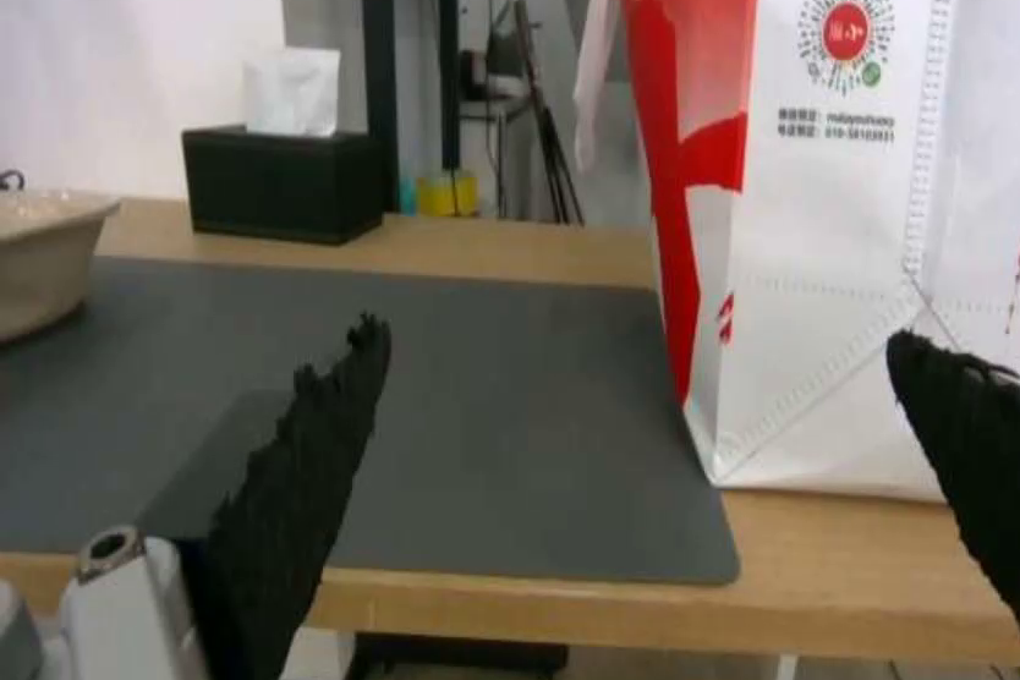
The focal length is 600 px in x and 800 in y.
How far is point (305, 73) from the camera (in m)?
0.772
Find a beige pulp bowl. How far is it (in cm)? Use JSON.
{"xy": [36, 252], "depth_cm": 45.5}
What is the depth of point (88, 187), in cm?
91.2
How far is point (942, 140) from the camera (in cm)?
30.3
